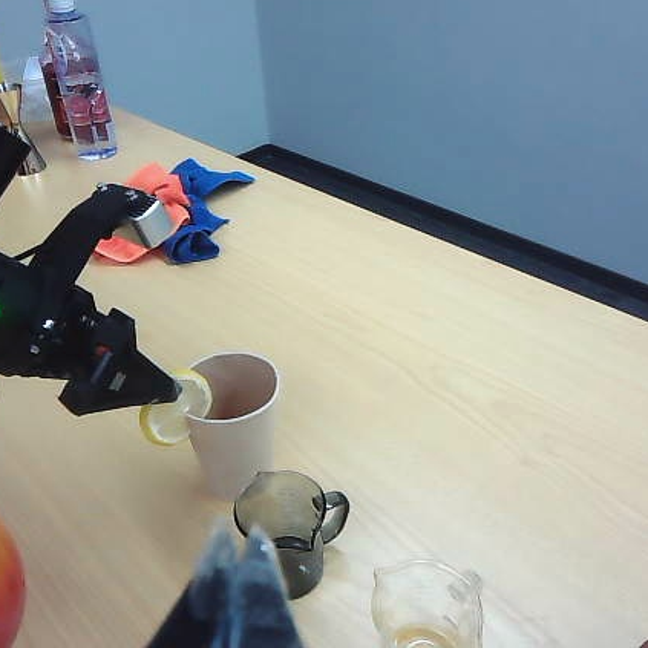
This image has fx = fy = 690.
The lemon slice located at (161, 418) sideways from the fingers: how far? Measured sideways from the fingers, the position of the lemon slice located at (161, 418) is 9.5 cm left.
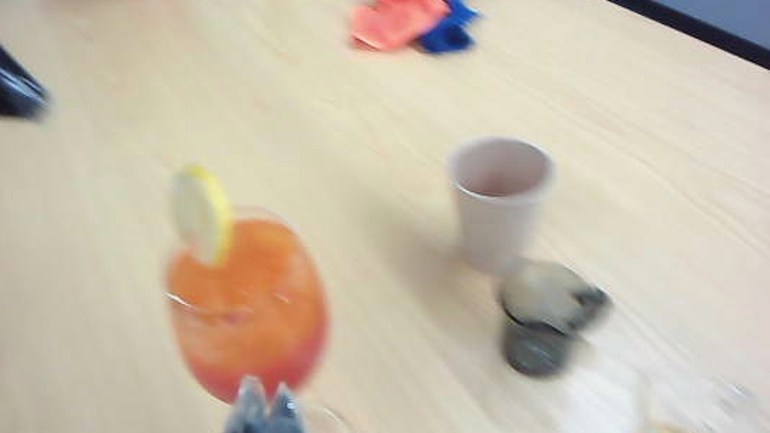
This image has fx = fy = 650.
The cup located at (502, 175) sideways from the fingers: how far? Measured sideways from the fingers, the position of the cup located at (502, 175) is 13.7 cm right.
